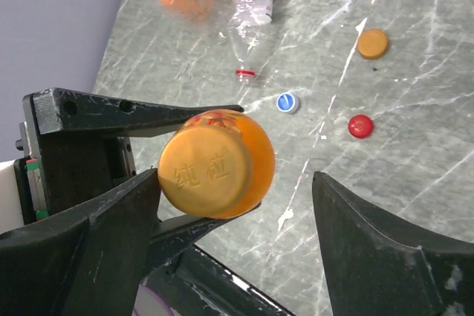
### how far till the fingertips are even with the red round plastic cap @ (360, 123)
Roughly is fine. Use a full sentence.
The remaining forward travel before the fingers are even with the red round plastic cap @ (360, 123) is 0.21 metres.

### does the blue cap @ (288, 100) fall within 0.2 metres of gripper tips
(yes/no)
No

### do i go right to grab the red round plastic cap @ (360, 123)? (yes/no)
Yes

